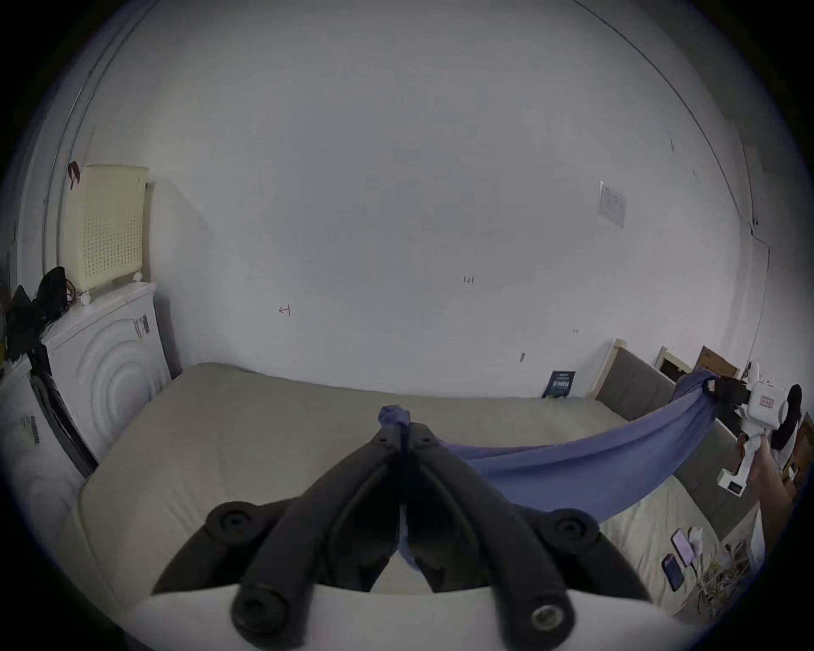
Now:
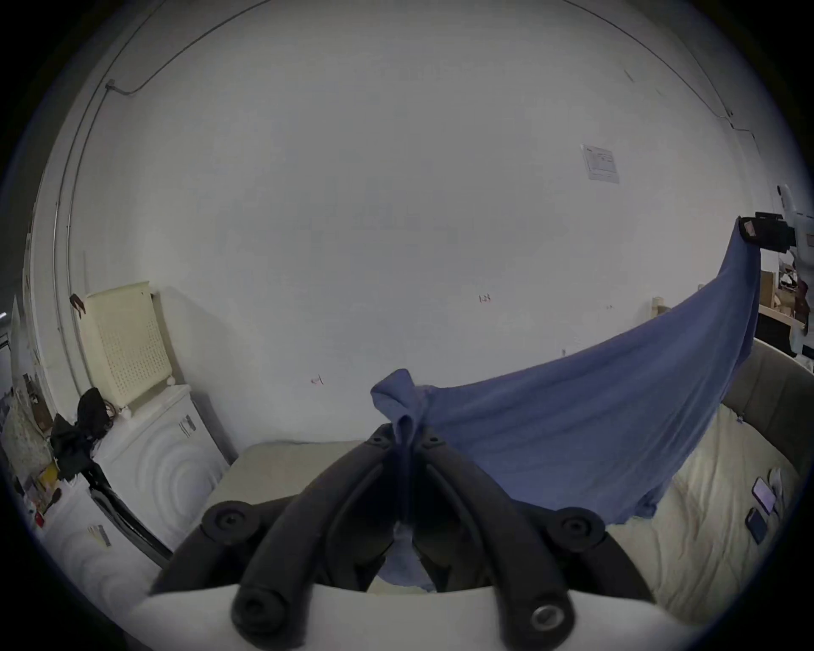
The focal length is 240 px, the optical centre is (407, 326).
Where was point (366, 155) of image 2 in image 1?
[408, 114]
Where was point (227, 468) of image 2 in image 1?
[168, 381]
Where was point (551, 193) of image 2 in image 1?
[559, 211]
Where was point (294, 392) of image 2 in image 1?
[259, 316]
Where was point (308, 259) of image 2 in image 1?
[318, 189]
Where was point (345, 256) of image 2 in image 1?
[354, 197]
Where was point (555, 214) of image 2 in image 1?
[556, 231]
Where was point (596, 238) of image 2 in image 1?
[584, 266]
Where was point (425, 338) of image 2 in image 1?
[402, 298]
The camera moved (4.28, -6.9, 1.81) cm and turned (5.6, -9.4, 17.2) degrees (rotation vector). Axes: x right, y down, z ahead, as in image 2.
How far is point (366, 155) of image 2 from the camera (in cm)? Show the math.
In image 1: (408, 114)
Lens distortion: too large to triangulate
Depth ~ 65.6 cm
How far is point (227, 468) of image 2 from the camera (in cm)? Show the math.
In image 1: (168, 381)
Lens distortion: too large to triangulate
Depth ~ 79.4 cm
